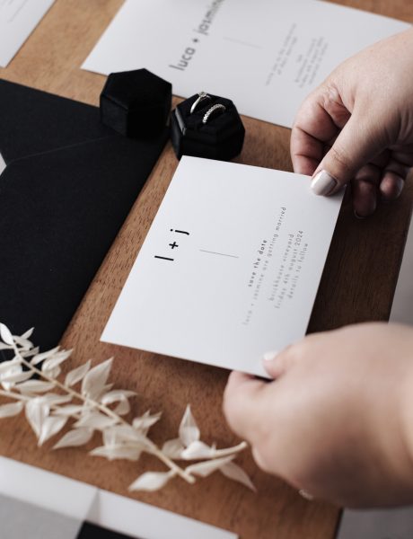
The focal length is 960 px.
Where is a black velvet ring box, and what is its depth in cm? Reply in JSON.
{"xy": [209, 132], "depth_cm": 64.1}
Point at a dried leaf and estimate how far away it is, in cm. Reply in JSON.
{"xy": [118, 452], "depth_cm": 52.9}
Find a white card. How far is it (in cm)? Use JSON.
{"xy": [227, 266], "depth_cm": 59.5}
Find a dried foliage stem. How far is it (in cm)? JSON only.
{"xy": [104, 411], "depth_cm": 55.2}
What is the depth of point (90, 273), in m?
0.608
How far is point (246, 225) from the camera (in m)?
0.615
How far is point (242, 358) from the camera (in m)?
0.558
